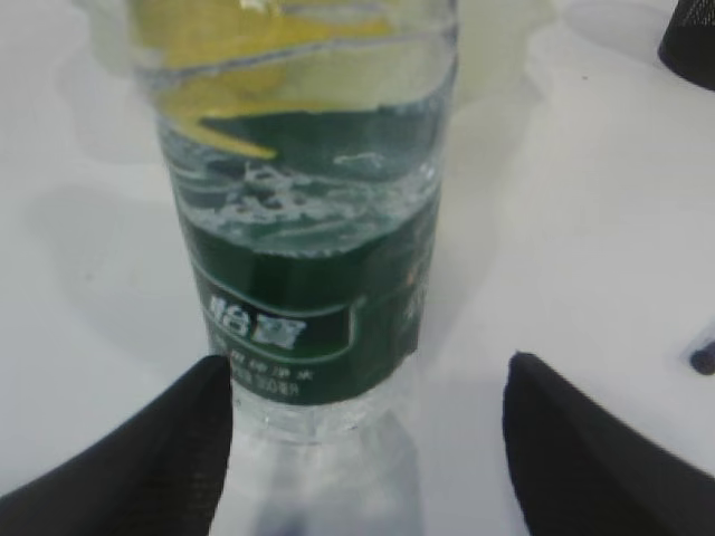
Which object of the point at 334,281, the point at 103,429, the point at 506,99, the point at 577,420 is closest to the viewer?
the point at 577,420

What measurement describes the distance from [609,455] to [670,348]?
0.13 m

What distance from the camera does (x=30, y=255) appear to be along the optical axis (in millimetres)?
211

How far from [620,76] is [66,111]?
1.009ft

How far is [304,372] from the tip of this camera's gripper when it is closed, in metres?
0.02

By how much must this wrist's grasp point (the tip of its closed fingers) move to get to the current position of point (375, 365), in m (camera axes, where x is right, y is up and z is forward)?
(0.002, 0.001, 0.024)

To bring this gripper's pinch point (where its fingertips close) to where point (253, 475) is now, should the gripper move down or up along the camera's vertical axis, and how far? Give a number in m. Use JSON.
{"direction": "down", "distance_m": 0.031}

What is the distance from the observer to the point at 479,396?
17.4cm

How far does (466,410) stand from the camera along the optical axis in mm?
171

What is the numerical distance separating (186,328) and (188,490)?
10.0 centimetres

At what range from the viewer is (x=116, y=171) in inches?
9.74

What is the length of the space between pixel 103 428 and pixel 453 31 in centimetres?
25.5

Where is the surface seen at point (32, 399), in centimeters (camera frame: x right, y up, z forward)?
(-9.9, -4.6, 16.9)

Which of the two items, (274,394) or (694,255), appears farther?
(694,255)

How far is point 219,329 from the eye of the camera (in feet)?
0.44

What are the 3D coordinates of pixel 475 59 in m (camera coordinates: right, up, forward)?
(0.068, 0.110, 0.320)

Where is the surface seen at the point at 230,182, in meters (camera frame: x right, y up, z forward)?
(-0.023, 0.012, 0.097)

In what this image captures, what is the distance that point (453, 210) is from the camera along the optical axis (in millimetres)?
238

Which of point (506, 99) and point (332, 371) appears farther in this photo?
point (506, 99)

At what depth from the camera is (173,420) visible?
3.53 inches

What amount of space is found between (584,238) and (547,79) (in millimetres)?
133

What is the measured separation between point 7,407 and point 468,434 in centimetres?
13.9

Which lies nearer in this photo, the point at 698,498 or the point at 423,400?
the point at 698,498

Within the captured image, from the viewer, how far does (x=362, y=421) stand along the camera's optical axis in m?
0.17

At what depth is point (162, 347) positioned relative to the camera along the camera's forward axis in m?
0.18

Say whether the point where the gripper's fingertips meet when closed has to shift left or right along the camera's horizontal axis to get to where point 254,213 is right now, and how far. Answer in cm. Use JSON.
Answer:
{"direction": "left", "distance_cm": 2.1}

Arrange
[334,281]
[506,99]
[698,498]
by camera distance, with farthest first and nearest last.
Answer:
[506,99] > [334,281] > [698,498]
